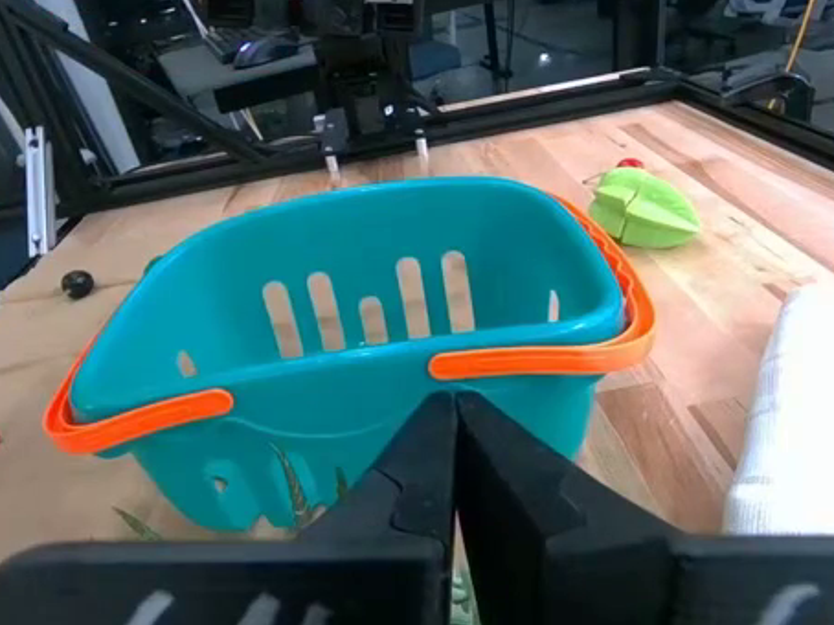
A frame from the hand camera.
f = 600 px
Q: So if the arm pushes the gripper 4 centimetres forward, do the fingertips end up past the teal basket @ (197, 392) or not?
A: Nope.
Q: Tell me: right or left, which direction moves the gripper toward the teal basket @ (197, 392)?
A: Left.
